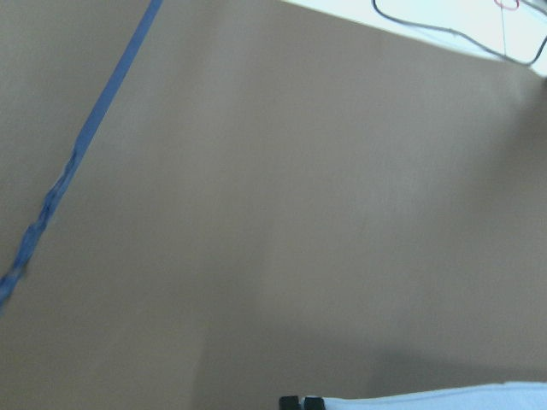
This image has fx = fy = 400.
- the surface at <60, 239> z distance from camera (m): 0.248
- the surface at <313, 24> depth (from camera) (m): 0.363
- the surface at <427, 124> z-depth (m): 0.334
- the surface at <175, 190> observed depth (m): 0.274
